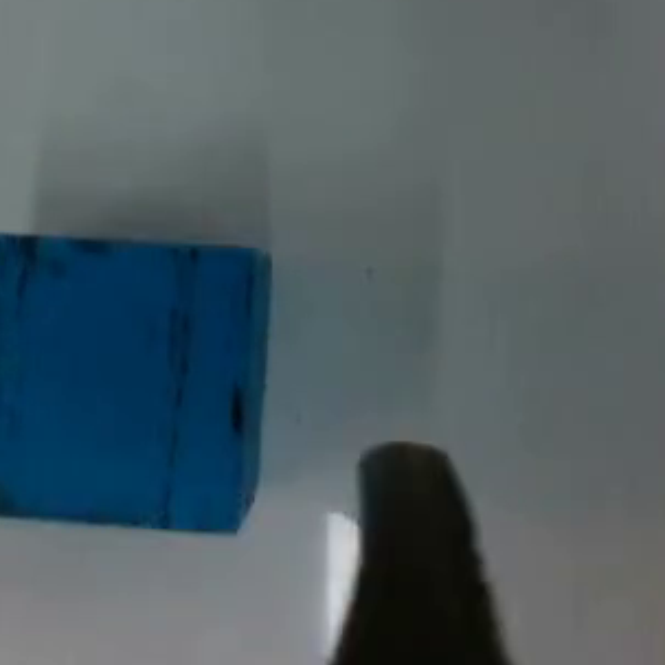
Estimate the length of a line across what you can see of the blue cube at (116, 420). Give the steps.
Actual size ~ 4.8 cm
Edges: (110, 523), (129, 245)
Size in pixels = sqrt((129 - 110)**2 + (523 - 245)**2) = 279 px
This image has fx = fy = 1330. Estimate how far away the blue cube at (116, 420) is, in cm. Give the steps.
Distance from the camera = focal length * actual size / size in pixels = 1330 * 4.8 / 279 = 22.9 cm
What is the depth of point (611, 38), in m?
0.284
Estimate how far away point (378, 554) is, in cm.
9.5
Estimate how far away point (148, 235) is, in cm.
28.7
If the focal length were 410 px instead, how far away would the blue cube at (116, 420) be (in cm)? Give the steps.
Distance from the camera = focal length * actual size / size in pixels = 410 * 4.8 / 279 = 7.1 cm
